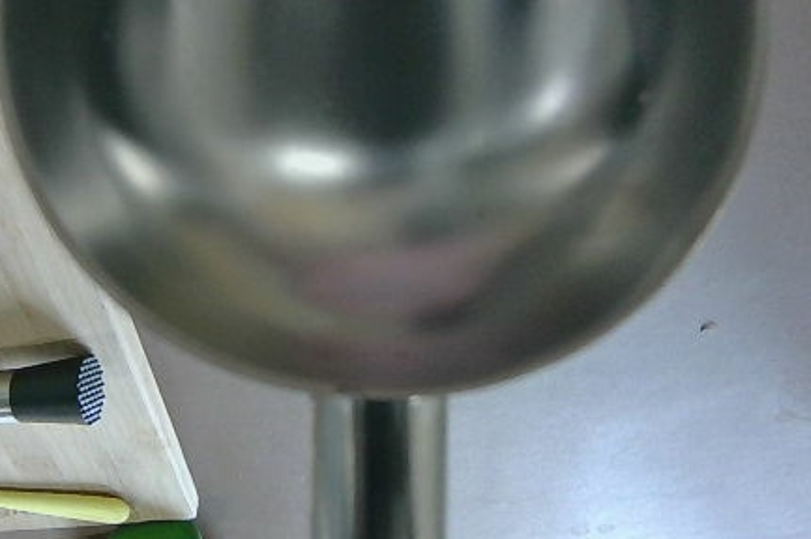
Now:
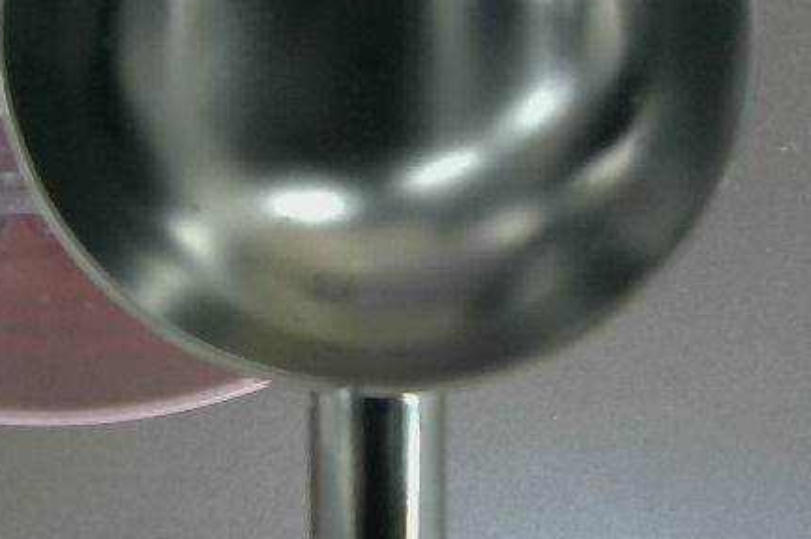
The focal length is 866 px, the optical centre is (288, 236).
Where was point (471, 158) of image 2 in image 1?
moved
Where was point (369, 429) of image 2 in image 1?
on the gripper
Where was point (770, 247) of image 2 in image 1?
out of view
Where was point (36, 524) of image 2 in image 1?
out of view
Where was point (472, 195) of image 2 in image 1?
moved
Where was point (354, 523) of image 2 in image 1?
moved
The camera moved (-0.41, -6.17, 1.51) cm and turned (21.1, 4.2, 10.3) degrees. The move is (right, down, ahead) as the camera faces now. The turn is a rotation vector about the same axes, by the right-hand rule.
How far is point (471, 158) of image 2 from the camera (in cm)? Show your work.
Same point in image 1: it moved, so can't triangulate
Depth ≈ 13.2 cm
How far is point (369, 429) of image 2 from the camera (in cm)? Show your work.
Same point in image 1: it moves with the camera, so can't triangulate
Depth ≈ 10.1 cm
